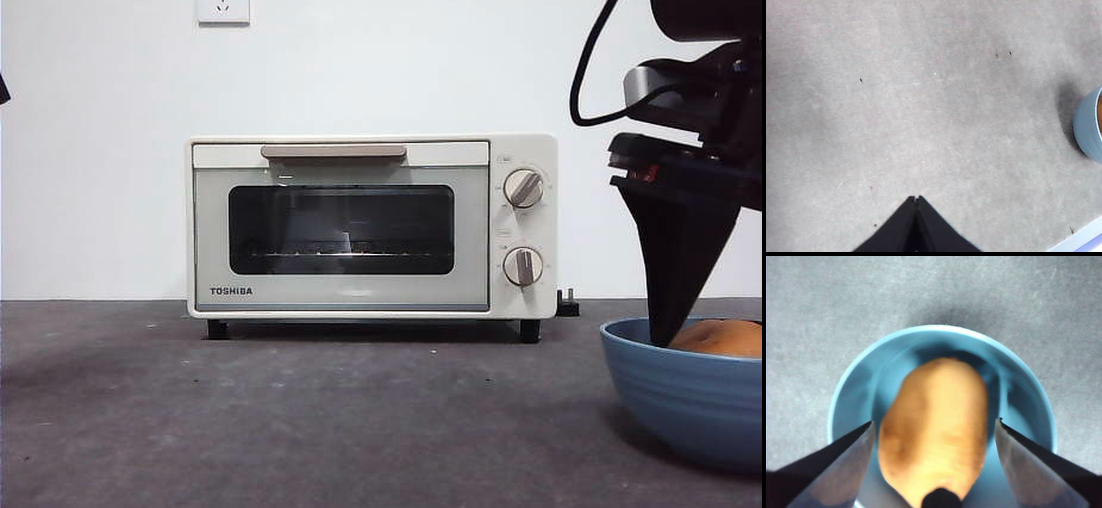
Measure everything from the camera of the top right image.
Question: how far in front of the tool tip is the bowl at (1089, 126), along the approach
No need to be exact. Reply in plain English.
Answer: The approach-axis offset between the TCP and the bowl at (1089, 126) is 11 inches.

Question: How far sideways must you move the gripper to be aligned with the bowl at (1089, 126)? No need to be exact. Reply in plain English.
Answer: The arm's lateral step to align the jaws with the bowl at (1089, 126) is 9 inches right.

